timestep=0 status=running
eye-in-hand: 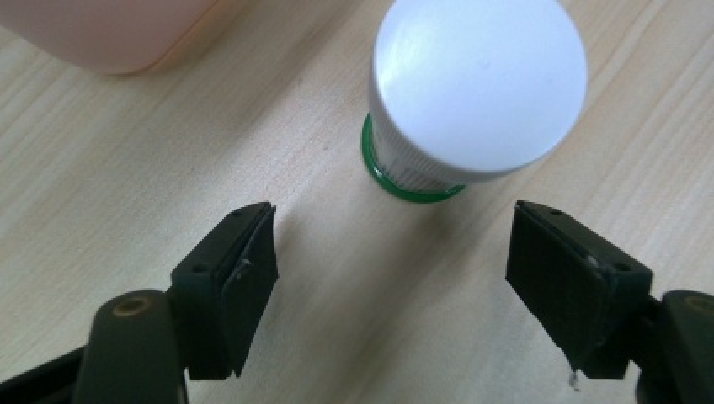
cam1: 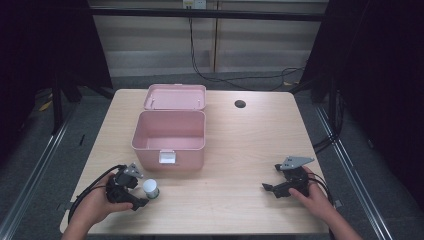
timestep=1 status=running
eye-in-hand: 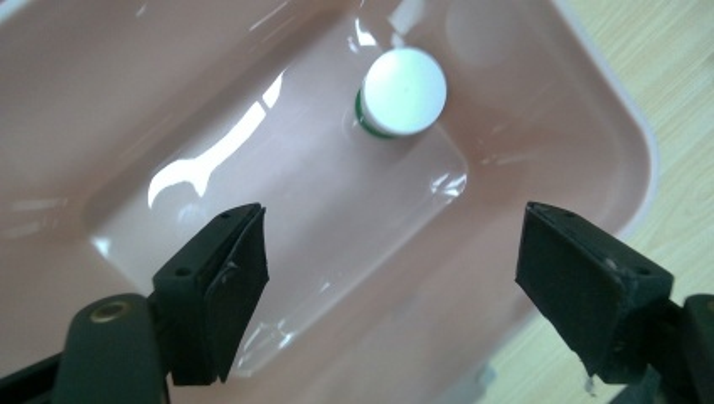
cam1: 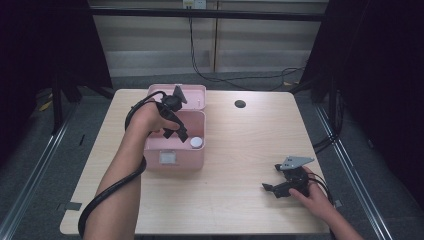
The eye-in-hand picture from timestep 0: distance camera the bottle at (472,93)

65 millimeters.

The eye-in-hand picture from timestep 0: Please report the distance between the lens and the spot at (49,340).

That's 109 millimeters.

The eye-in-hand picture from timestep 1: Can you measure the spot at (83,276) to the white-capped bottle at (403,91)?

Looks like 187 millimeters.

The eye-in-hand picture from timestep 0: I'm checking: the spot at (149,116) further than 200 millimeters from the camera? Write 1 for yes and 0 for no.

0

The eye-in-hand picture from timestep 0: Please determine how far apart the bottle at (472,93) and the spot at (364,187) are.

It's about 60 millimeters.

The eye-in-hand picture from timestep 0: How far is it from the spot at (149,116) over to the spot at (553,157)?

They're about 136 millimeters apart.

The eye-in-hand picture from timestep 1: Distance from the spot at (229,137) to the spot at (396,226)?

It's about 116 millimeters.

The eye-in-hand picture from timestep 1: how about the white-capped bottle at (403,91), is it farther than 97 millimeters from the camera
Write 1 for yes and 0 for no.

1

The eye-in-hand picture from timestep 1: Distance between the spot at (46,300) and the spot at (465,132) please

229 millimeters or so.

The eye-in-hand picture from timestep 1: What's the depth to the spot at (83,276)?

Approximately 186 millimeters.

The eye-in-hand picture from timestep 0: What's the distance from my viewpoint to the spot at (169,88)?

Roughly 120 millimeters.

